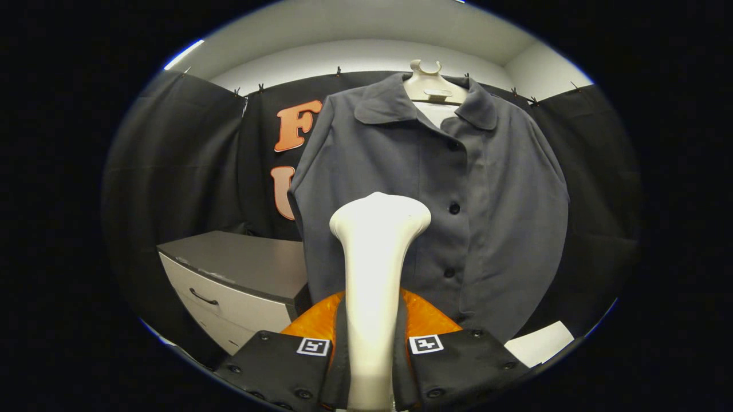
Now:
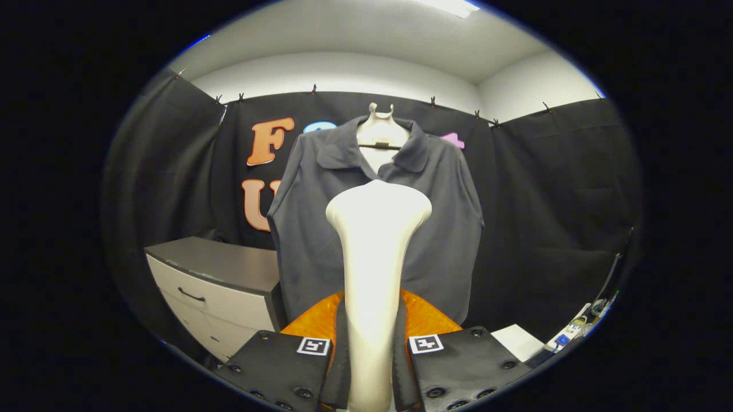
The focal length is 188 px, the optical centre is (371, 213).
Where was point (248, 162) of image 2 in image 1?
[276, 149]
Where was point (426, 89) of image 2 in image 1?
[455, 68]
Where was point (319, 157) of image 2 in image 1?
[357, 113]
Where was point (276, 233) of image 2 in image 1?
[299, 216]
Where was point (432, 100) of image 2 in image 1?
[466, 76]
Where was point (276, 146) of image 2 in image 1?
[305, 130]
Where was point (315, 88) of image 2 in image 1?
[339, 70]
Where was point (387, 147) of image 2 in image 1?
[445, 103]
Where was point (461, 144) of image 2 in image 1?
hidden
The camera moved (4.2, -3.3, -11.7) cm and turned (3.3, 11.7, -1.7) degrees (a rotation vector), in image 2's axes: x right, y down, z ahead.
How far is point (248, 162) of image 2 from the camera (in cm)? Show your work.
Same point in image 1: (276, 149)
Lens distortion: too large to triangulate
Depth by eye ~ 97.9 cm
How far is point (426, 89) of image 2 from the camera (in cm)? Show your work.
Same point in image 1: (455, 68)
Lens distortion: too large to triangulate
Depth by eye ~ 116.3 cm
